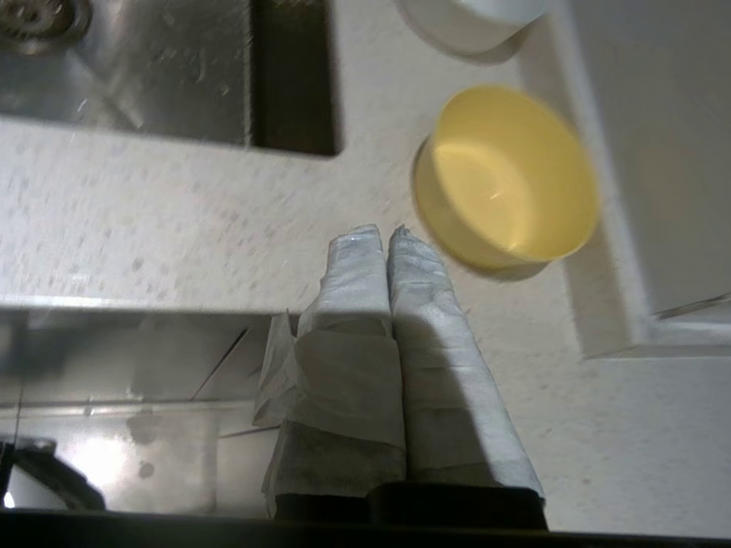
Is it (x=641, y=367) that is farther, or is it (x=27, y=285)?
(x=641, y=367)

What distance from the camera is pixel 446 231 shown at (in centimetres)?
31.2

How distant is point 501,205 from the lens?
1.202 ft

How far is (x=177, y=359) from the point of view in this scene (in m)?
0.348

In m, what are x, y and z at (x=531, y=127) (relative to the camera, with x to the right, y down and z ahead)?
(0.116, -0.103, 0.354)

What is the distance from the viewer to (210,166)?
28.1cm

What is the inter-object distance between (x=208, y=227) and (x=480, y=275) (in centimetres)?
17.8

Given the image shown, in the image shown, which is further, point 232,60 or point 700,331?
point 232,60

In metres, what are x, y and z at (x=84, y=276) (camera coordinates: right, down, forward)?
(-0.139, 0.001, 0.235)

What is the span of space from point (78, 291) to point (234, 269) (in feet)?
0.253

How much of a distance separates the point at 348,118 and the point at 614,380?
26.1 centimetres

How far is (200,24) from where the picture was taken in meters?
0.605

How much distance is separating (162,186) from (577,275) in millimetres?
283

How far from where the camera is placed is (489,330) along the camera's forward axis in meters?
0.326

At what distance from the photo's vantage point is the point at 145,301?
0.243 metres

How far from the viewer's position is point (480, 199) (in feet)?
1.187

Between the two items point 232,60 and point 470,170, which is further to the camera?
point 232,60
